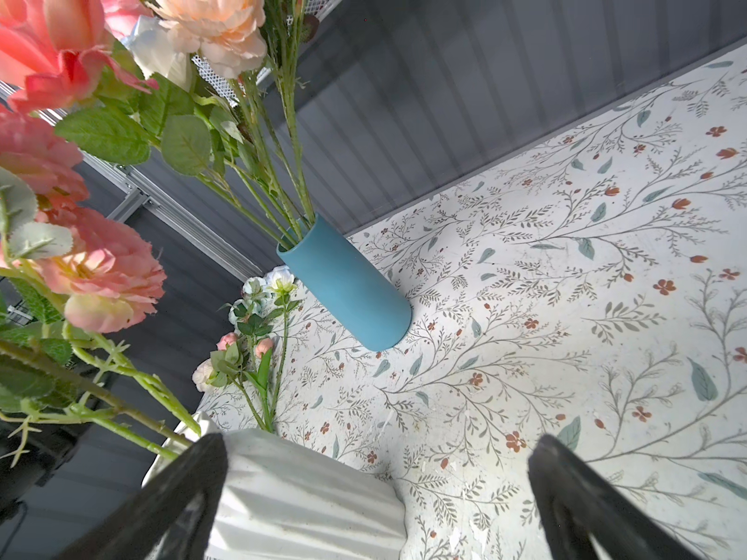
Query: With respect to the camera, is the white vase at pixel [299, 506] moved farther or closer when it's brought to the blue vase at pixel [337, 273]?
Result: farther
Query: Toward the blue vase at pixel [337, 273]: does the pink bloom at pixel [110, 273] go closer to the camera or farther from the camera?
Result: farther
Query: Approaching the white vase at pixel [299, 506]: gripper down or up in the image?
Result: down
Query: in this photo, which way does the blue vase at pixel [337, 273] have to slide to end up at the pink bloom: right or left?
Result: left
